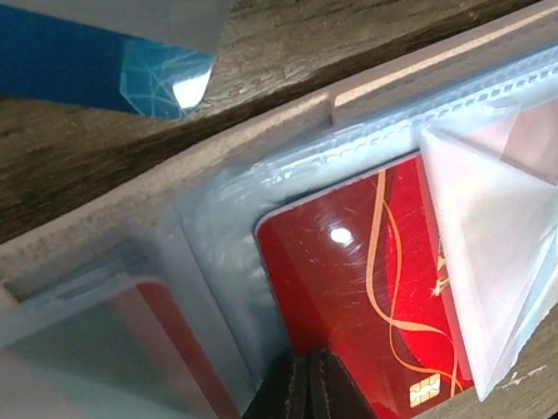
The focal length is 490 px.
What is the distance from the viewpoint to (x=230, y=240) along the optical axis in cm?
6.6

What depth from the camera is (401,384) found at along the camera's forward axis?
0.110 metres

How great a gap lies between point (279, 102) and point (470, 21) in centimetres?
3.1

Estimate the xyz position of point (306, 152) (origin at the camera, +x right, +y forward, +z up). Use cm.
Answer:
(0.4, 6.3, 0.7)

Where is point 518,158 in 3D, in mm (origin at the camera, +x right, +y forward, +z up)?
(39, 77, 8)

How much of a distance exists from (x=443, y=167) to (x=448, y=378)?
68mm

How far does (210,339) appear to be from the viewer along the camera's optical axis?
0.239ft

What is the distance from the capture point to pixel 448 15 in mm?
66

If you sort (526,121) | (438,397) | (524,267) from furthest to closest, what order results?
1. (438,397)
2. (524,267)
3. (526,121)

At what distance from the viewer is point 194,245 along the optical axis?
6.3cm

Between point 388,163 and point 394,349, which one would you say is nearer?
point 388,163

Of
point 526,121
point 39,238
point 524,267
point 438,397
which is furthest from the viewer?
point 438,397

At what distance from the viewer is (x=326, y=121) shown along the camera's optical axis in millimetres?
64

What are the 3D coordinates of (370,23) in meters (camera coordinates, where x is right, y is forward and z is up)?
(0.012, 0.061, 0.024)

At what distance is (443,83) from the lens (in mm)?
67

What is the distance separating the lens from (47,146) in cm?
5.3

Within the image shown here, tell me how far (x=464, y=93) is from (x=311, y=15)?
0.025 m

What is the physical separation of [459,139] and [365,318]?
37 millimetres

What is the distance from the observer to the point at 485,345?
11.0 cm

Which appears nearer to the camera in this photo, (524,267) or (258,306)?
(258,306)

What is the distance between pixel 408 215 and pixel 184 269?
35 millimetres
